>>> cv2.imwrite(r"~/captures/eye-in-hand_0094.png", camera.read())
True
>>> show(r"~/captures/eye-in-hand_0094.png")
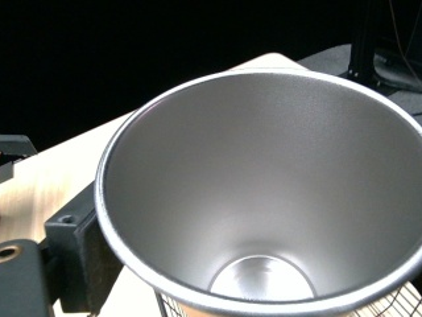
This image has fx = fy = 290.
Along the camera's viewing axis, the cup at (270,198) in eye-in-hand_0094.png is 0.109m out.
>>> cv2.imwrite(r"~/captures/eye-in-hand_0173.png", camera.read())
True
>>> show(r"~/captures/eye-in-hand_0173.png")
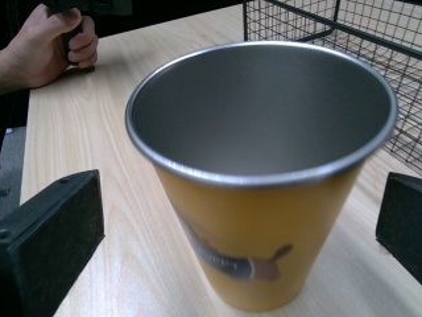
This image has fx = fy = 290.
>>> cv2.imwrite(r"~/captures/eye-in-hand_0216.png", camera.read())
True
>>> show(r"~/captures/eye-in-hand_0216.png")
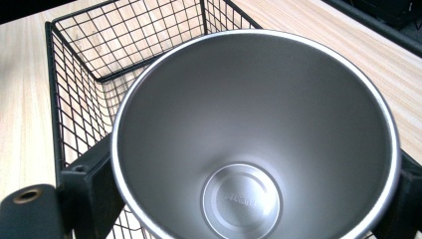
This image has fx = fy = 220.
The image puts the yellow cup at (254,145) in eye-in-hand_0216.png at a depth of 0.112m.
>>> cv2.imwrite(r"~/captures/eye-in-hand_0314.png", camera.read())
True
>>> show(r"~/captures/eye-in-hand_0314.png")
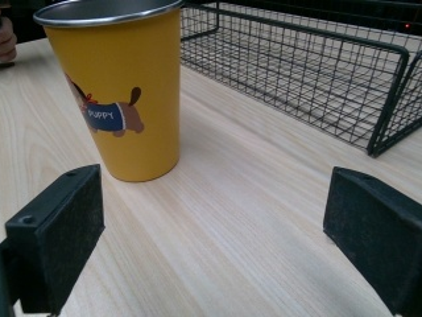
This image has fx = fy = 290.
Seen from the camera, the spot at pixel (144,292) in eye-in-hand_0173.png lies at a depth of 0.162m.
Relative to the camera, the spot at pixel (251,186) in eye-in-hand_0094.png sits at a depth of 0.107m.
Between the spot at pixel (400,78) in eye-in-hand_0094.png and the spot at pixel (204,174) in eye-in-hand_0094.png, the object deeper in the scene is the spot at pixel (400,78) in eye-in-hand_0094.png.
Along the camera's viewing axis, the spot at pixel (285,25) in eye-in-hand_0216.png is 0.276m out.
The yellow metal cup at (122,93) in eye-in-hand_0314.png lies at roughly 0.156m from the camera.
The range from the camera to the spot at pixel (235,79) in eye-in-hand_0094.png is 0.091m.
